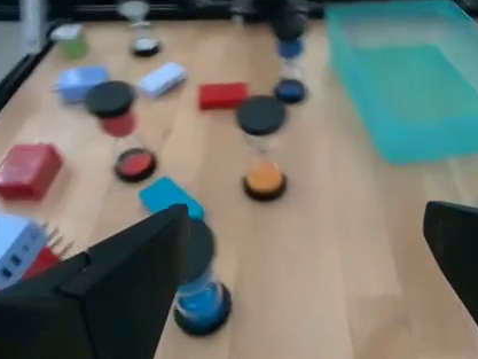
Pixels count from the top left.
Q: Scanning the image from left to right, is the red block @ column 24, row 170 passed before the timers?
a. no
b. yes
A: b
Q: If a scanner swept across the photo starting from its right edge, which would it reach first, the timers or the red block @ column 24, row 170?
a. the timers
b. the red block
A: a
